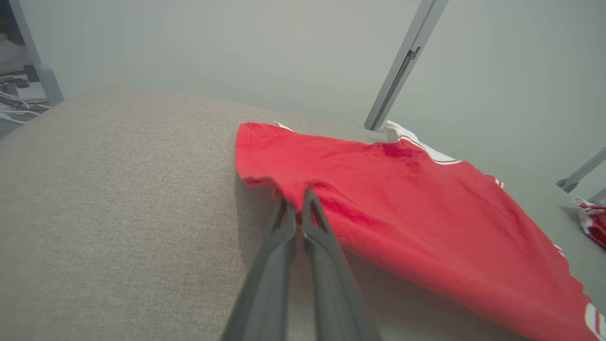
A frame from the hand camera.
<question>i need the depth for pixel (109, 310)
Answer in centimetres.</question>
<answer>15.5 cm</answer>
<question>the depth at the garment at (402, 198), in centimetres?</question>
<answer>28.0 cm</answer>
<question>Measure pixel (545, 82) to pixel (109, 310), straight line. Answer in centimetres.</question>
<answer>115.0 cm</answer>
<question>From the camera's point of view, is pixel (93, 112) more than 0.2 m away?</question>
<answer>Yes</answer>
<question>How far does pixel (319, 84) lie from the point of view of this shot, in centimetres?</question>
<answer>69.1 cm</answer>
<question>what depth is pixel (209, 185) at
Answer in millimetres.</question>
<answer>250 mm</answer>
